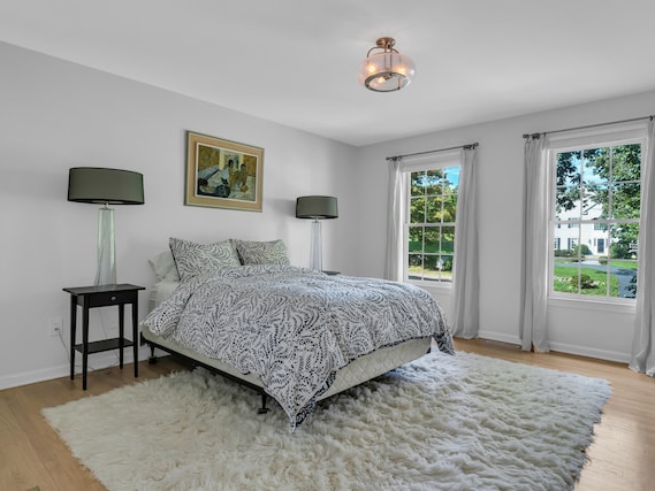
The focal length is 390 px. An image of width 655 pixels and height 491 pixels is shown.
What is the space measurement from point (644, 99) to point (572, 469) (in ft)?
11.1

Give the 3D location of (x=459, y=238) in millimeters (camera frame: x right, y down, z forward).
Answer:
(1575, -82, 4534)

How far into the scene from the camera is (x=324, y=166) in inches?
206

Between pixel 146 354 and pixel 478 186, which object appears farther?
pixel 478 186

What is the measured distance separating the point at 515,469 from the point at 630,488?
49 cm

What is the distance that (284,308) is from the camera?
90.2 inches

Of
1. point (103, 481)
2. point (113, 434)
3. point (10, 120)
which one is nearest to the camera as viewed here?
point (103, 481)

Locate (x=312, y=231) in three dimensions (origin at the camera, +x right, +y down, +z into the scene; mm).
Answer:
(-181, -171, 4773)

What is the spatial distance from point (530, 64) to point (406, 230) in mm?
2651

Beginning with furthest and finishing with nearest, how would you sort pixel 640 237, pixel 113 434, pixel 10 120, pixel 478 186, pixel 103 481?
pixel 478 186 → pixel 640 237 → pixel 10 120 → pixel 113 434 → pixel 103 481

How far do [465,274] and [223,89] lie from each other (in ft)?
10.7

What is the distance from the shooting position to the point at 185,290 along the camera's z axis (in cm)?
297

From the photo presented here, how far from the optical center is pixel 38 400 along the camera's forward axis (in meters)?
2.63

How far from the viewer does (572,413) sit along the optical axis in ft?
7.78

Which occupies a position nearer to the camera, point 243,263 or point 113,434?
point 113,434

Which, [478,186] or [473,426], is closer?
[473,426]

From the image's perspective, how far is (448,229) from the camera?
4.88 metres

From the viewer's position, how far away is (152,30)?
8.58ft

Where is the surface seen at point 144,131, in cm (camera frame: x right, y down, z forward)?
(-166, -103, 355)

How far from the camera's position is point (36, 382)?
2957 millimetres

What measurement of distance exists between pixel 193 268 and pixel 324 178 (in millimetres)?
2431

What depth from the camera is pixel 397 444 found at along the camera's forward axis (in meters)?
2.01

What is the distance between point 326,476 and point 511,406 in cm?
141
